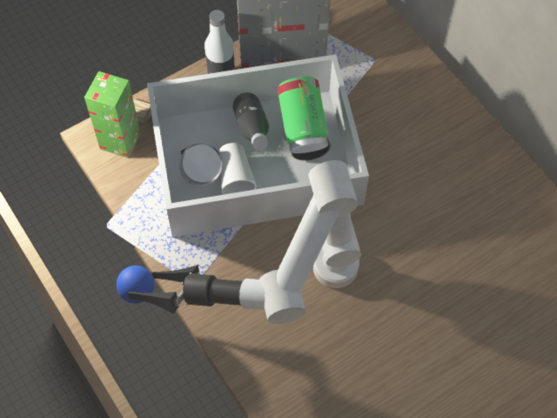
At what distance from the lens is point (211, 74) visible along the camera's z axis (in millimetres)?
2051

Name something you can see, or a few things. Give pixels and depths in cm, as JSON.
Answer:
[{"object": "bottle", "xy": [218, 45], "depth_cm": 203.5}, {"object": "can", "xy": [200, 165], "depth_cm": 199.4}]

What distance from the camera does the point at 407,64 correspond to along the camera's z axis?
221.4 centimetres

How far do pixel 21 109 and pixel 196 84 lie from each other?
50.29 inches

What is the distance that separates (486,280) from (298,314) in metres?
0.445

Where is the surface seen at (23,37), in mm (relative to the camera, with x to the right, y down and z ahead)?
(-851, -572, 3291)

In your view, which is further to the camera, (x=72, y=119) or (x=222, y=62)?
(x=72, y=119)

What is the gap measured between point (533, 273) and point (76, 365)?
1.359m

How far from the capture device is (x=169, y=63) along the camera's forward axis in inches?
127.63

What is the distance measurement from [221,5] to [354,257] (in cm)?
172.4

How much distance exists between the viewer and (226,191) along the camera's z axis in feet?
6.679

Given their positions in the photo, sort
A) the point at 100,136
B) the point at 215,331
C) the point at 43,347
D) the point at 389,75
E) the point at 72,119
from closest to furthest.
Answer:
1. the point at 215,331
2. the point at 100,136
3. the point at 389,75
4. the point at 43,347
5. the point at 72,119

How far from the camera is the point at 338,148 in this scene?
2104mm

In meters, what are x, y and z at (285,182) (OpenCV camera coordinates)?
(0.014, -0.055, 2.064)

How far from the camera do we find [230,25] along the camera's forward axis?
10.879ft

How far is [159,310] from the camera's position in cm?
282.8

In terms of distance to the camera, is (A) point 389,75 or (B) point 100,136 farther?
(A) point 389,75

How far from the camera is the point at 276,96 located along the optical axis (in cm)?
215.0
